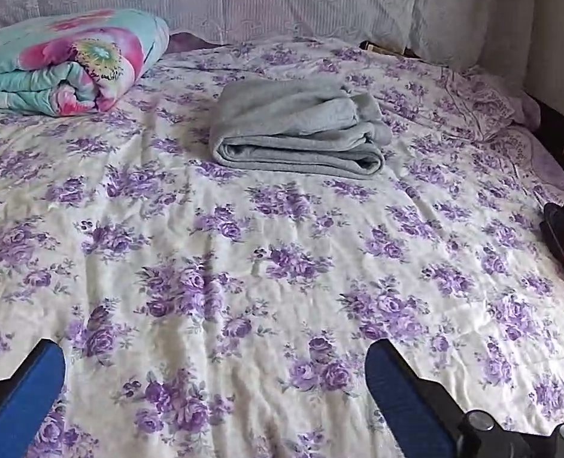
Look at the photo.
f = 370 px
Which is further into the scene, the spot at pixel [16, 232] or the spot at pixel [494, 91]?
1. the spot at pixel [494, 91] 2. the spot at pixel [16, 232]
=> 1
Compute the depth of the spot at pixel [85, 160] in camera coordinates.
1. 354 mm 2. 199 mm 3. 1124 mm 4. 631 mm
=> 1
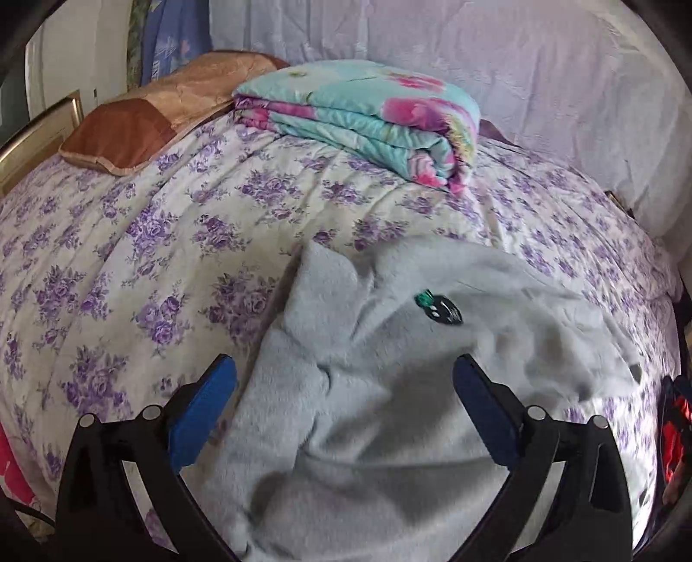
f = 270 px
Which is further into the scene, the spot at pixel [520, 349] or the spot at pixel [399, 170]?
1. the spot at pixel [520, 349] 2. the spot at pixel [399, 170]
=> 2
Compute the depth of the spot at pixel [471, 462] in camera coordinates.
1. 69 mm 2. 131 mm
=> 2
